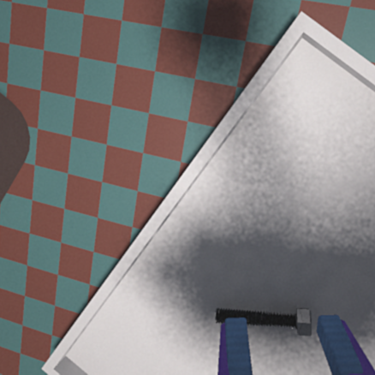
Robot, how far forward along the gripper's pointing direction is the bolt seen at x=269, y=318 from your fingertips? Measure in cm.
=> 1.7 cm
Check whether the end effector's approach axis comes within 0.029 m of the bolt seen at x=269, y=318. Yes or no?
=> Yes
